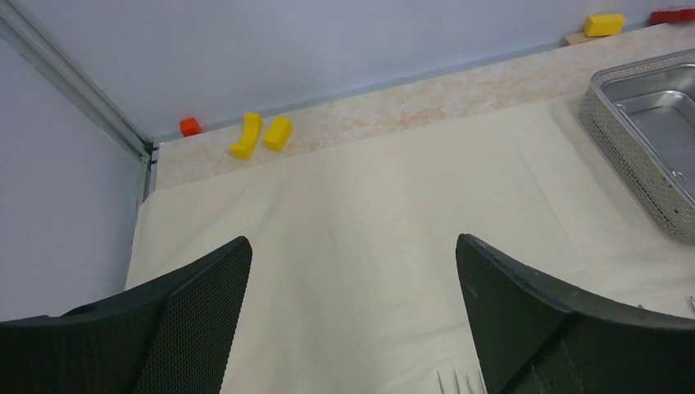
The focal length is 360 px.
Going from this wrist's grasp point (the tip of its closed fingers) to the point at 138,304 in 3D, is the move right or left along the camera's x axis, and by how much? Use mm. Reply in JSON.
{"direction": "left", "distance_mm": 46}

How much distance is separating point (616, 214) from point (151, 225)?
25.27 inches

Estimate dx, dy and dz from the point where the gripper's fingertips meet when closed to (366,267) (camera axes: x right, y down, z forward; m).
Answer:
(0.017, 0.069, 0.300)

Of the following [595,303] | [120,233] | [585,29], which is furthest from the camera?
[585,29]

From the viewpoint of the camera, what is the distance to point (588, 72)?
574 millimetres

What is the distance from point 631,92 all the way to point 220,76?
0.623m

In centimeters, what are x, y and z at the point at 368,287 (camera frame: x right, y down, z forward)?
(1.8, 11.1, 43.5)

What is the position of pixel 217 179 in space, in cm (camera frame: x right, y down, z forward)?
(-21.2, -2.8, 55.1)

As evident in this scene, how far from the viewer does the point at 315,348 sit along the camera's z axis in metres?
0.406

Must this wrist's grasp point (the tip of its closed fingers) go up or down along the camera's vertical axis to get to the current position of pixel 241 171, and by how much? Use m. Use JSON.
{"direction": "up", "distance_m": 0.059}

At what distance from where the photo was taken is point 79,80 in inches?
19.66

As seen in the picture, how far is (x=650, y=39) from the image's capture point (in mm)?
596

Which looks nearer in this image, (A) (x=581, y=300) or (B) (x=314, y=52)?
(A) (x=581, y=300)

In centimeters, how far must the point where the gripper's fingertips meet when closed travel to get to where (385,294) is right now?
29.8

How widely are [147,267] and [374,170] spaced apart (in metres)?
0.346

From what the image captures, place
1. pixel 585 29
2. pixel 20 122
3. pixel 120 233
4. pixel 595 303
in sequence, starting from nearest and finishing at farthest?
pixel 595 303, pixel 20 122, pixel 120 233, pixel 585 29

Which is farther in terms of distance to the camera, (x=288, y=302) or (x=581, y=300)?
(x=288, y=302)

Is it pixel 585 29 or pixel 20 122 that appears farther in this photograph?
pixel 585 29

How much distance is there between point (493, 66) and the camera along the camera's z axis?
0.606 metres

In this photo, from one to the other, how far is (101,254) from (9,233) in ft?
0.417

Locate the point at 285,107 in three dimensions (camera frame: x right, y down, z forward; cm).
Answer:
(-12.1, -16.0, 62.9)

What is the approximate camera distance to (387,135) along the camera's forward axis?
55.6 centimetres

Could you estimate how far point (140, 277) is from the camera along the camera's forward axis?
0.483 metres

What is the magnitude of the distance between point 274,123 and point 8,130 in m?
0.317

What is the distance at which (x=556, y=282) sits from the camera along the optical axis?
0.092 m

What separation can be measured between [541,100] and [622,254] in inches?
10.26

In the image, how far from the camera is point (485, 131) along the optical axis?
53.6 centimetres
